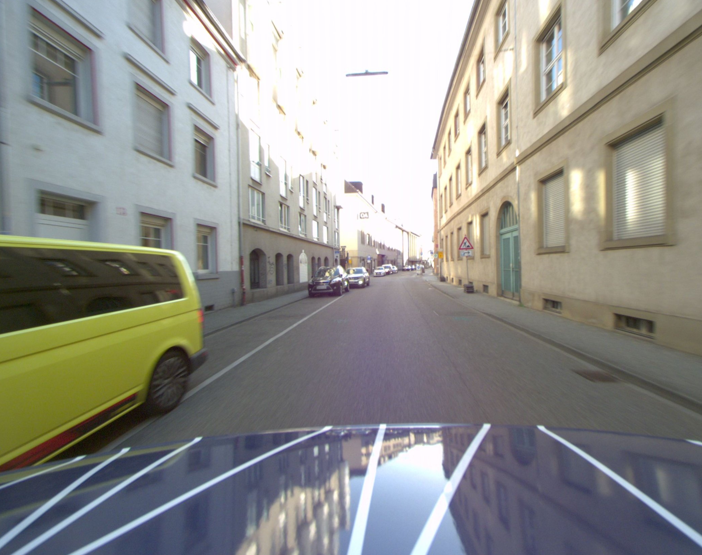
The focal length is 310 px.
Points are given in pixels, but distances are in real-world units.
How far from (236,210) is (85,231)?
6101 millimetres

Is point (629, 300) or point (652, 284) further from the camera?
point (629, 300)

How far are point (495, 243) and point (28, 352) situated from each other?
1358 centimetres

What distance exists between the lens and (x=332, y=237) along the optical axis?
1191 inches

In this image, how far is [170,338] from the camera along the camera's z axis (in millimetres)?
3868

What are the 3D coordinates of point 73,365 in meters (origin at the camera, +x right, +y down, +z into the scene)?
(-2.17, 0.69, 2.72)

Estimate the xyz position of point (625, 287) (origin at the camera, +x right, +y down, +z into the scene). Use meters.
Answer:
(5.37, 0.20, 5.44)

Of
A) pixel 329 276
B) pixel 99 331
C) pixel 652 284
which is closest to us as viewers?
pixel 99 331

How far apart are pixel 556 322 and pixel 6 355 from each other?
375 inches

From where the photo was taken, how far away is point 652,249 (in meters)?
4.76

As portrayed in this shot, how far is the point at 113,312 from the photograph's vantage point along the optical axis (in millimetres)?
3182

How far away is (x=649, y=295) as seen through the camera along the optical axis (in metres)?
4.88

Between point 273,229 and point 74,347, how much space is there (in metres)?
14.0

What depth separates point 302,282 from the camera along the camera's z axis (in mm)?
20981

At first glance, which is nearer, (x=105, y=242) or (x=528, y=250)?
(x=105, y=242)

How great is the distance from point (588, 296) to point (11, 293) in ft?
28.9

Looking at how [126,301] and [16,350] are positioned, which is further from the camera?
[126,301]

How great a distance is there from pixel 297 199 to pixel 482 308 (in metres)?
13.5

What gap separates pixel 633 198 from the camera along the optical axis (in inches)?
210

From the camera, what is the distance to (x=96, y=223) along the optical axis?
696cm

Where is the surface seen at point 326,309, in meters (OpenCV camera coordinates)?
(-0.87, 1.29, 12.80)

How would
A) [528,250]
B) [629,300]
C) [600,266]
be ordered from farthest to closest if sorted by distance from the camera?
1. [528,250]
2. [600,266]
3. [629,300]

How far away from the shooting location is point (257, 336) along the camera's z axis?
27.0 ft
